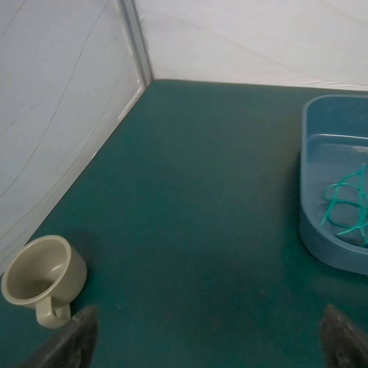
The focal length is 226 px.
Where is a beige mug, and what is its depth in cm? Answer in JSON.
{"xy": [42, 274], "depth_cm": 26.3}
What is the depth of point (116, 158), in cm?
40.2
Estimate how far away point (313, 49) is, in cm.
45.0
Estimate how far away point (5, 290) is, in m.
0.217
